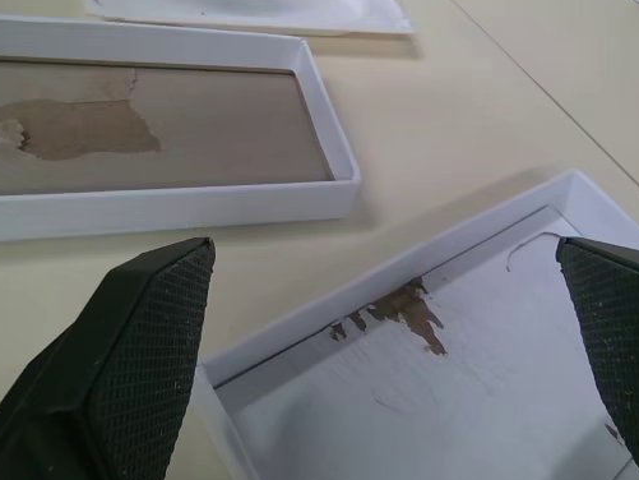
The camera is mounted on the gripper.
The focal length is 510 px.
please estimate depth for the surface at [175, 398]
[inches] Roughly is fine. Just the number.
3
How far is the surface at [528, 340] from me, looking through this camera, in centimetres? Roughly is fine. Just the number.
20
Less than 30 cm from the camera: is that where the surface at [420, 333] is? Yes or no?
yes
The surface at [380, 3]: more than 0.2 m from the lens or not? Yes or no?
yes
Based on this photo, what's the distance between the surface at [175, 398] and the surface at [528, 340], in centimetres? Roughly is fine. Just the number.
16
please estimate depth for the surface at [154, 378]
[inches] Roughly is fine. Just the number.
3
